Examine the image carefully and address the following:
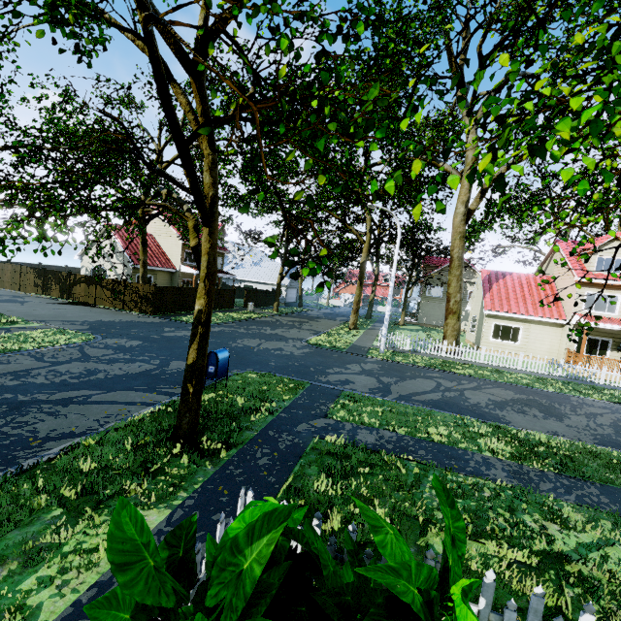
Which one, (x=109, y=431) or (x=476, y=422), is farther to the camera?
(x=476, y=422)

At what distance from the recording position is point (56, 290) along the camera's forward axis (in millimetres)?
25562

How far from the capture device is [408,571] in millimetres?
1719

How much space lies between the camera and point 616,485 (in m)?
6.99

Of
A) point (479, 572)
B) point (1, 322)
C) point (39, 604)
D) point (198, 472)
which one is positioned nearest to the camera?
point (39, 604)

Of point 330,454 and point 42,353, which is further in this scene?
point 42,353

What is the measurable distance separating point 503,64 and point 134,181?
35.7 feet

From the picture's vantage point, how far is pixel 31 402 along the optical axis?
7.56m

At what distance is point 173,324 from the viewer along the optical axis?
2028cm

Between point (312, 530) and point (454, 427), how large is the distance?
7739 mm

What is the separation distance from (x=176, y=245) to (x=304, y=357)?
2298 centimetres

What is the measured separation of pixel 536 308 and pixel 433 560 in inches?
1001

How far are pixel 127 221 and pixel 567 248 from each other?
28719 millimetres

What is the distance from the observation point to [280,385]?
1080cm

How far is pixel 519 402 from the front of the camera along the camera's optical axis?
1288cm

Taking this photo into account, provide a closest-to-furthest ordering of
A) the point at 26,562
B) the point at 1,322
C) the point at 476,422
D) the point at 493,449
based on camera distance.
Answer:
the point at 26,562, the point at 493,449, the point at 476,422, the point at 1,322

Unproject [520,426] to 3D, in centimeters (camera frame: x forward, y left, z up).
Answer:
(1023, -692, -382)

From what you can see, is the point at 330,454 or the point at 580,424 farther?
the point at 580,424

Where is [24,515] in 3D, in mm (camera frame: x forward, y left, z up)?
(4273, 3933, -2824)

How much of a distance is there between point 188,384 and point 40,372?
660cm

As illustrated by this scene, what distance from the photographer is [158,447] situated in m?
6.18

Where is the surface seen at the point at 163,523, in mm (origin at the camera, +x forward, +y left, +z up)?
(4363, 2066, -2993)

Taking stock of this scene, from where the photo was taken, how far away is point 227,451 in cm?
639
